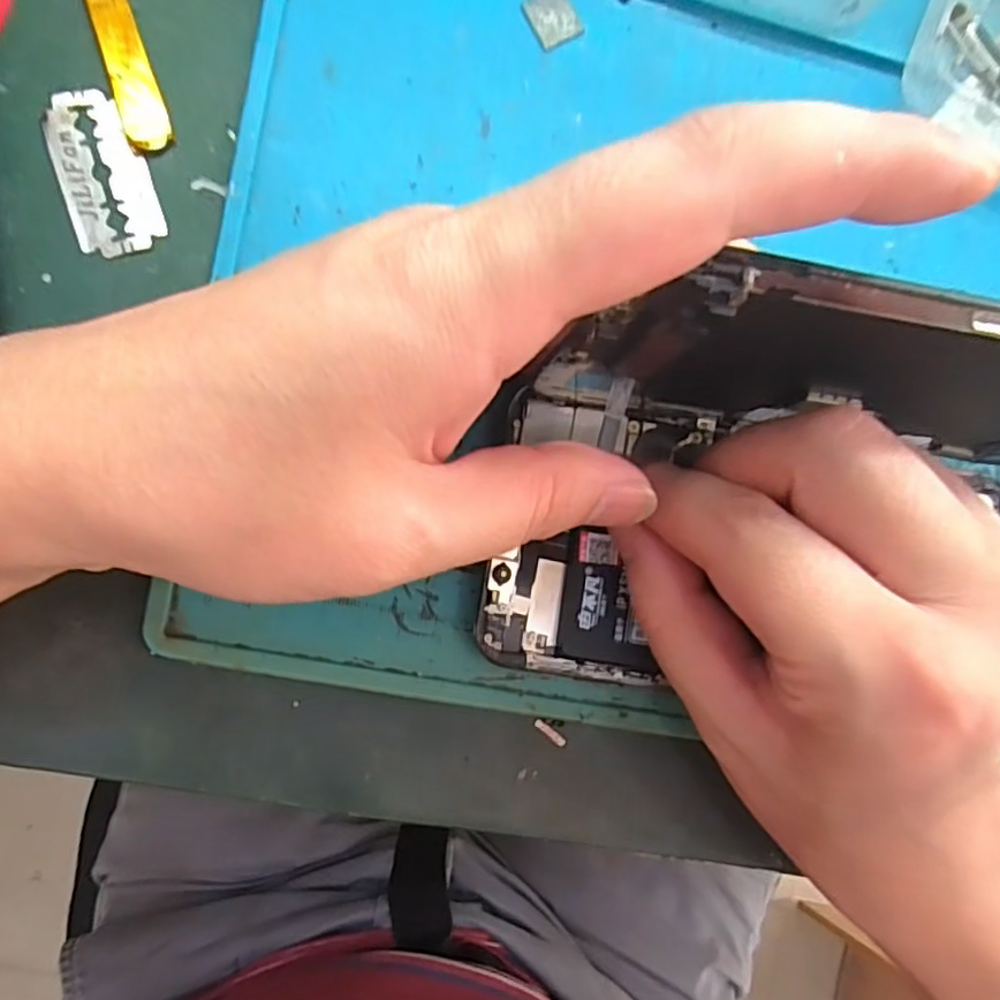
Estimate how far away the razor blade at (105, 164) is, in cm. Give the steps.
Edge pixels: (74, 90), (129, 255)
Physical size ≈ 4.5 cm
Size in pixels = √((129 − 74)² + (255 − 90)²) = 174 px
Focal length ≈ 680 px
Distance from the camera = focal length × physical size / size in pixels = 680 × 4.5 / 174 = 17.6 cm
